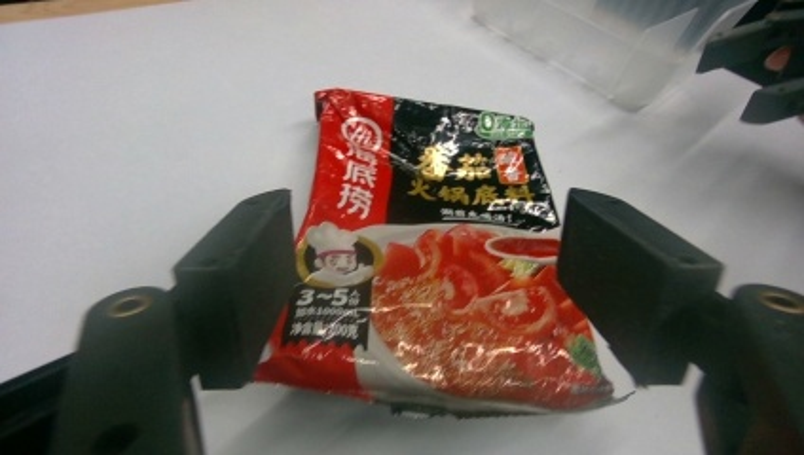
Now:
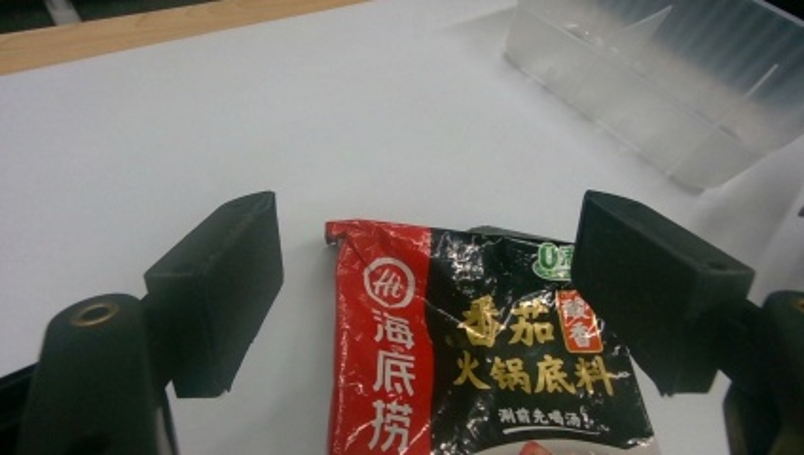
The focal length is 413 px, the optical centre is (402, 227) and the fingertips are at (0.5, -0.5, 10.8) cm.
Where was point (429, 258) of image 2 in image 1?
[393, 120]
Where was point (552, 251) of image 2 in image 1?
[491, 118]
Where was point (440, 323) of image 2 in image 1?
[401, 162]
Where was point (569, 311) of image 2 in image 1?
[504, 161]
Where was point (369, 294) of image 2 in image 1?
[346, 138]
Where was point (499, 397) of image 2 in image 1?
[443, 203]
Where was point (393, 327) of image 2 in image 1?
[362, 161]
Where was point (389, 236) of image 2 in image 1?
[362, 101]
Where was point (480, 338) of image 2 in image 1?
[432, 176]
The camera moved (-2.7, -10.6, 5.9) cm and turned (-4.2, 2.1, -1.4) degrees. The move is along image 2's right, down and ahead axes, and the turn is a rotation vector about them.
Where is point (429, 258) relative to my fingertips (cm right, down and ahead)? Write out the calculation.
Same point in image 1: (393, 120)
Lens distortion: small
With the camera's turn undone = (393, 120) rotated by (4.2, -2.1, 1.4) degrees = (381, 86)
Parallax in y = 86 − 258 = -172 px
Pixels from centre = 86 − 227 = -141 px
Depth = (focal length × move down − pixels from centre × move ahead) ÷ parallax = (413 × (-10.6) − (-141) × 5.9) ÷ (-172) = (-4377.8 − (-831.9)) ÷ (-172) = -3545.9 ÷ (-172) = 20.6 cm
Right of the camera = (x − centre x) × depth ÷ focal length = (429 − 402) × 20.6 ÷ 413 = 1.3 cm
Down from the camera = (y − centre y) × depth ÷ focal length = (258 − 227) × 20.6 ÷ 413 = 1.5 cm
Offset = (right, down, depth) − fingertips = (1.3, 1.5, 20.6) − (0.5, -0.5, 10.8) = (0.8, 2.0, 9.8) cm
Would the fingertips close on that exact spot? no
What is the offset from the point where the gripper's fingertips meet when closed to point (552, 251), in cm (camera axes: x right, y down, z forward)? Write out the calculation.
Same point in image 1: (491, 118)
Lens distortion: small
With the camera's turn undone = (491, 118) rotated by (4.2, -2.1, 1.4) degrees = (480, 88)
Parallax in y = 88 − 251 = -163 px
Pixels from centre = 88 − 227 = -139 px
Depth = (focal length × move down − pixels from centre × move ahead) ÷ parallax = (413 × (-10.6) − (-139) × 5.9) ÷ (-163) = (-4377.8 − (-820.1)) ÷ (-163) = -3557.7 ÷ (-163) = 21.8 cm
Right of the camera = (x − centre x) × depth ÷ focal length = (552 − 402) × 21.8 ÷ 413 = 7.9 cm
Down from the camera = (y − centre y) × depth ÷ focal length = (251 − 227) × 21.8 ÷ 413 = 1.3 cm
Offset = (right, down, depth) − fingertips = (7.9, 1.3, 21.8) − (0.5, -0.5, 10.8) = (7.4, 1.8, 11.0) cm
Would the fingertips close on that exact spot? no
